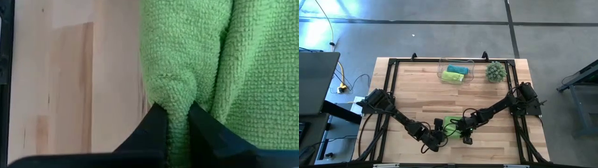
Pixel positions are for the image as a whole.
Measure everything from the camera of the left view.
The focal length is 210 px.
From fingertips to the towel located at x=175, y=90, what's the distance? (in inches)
roughly 0.5in
